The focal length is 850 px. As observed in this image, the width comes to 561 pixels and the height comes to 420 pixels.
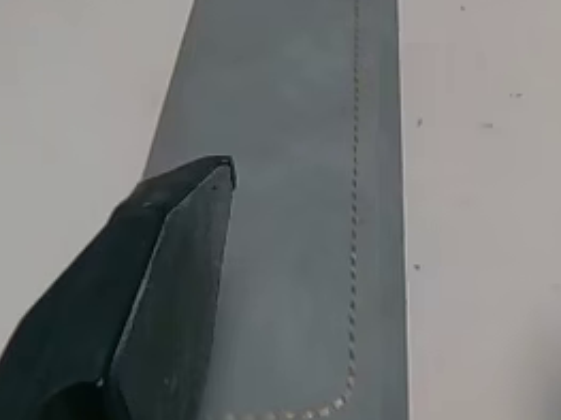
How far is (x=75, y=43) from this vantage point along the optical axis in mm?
265

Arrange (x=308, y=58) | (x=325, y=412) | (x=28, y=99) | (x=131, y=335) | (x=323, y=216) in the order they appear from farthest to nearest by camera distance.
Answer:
(x=28, y=99) → (x=308, y=58) → (x=323, y=216) → (x=325, y=412) → (x=131, y=335)

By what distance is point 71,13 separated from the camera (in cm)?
27.7

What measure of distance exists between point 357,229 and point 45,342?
0.297 feet

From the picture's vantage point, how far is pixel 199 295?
11.4 cm

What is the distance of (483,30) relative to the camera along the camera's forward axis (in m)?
0.245

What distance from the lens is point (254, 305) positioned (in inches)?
6.06

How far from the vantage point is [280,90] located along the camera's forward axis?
0.194m

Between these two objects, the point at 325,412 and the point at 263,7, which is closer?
the point at 325,412

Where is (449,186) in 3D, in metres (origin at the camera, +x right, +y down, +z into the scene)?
(0.041, -0.006, 0.201)

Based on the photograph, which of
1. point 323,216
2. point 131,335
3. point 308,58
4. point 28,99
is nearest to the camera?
point 131,335

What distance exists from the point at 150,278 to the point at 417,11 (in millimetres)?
184

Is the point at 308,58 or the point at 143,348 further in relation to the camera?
the point at 308,58

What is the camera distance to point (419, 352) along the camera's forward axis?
170 mm

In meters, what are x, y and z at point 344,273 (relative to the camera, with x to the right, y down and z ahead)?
(0.012, 0.012, 0.157)

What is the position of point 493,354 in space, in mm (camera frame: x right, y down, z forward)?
(43, 29, 168)

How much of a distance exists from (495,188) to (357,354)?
2.80 inches

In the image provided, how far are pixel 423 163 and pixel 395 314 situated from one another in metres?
0.062

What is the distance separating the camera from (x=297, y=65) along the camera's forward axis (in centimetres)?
20.0

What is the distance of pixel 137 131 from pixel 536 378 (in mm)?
124

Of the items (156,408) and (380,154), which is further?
(380,154)

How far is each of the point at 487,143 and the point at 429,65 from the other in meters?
0.037

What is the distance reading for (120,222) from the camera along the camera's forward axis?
103 millimetres
